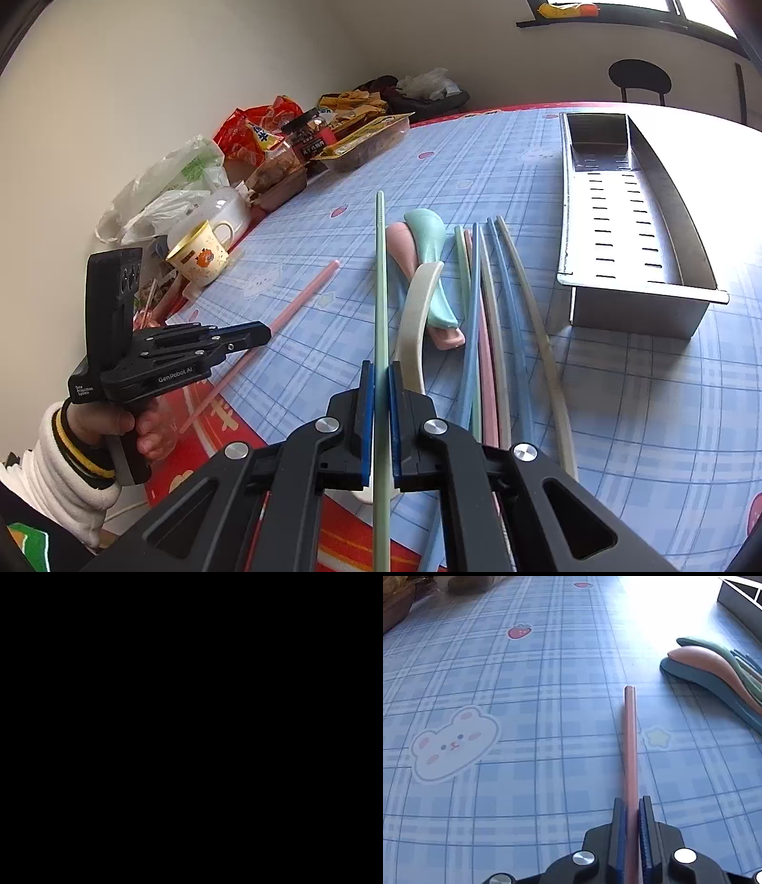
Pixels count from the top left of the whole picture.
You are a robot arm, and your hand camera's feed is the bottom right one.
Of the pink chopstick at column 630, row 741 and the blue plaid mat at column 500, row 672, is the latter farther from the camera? Yes
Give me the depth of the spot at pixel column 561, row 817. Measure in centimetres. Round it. Roughly 13 cm
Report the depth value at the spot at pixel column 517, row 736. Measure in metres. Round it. Roughly 0.17 m
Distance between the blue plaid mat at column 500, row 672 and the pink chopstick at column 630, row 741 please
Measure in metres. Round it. Roughly 0.12 m
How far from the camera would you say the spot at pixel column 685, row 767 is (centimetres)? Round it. Roughly 15 cm
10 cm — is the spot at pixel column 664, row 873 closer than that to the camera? Yes
